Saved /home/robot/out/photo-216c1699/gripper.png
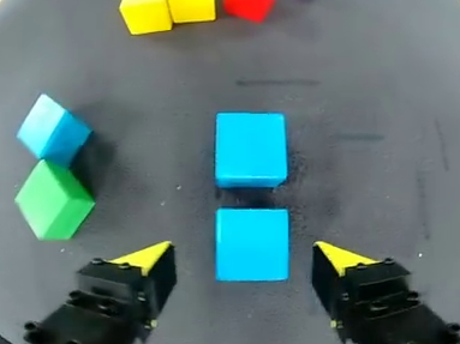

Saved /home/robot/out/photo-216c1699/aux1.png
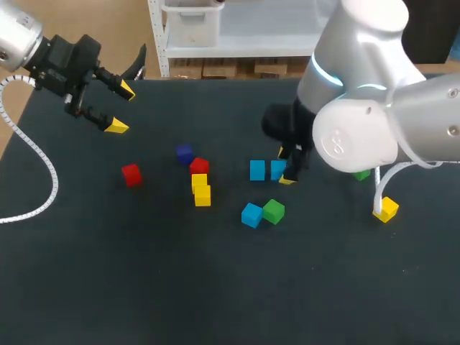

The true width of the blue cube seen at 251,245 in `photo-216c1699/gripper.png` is 30 mm.
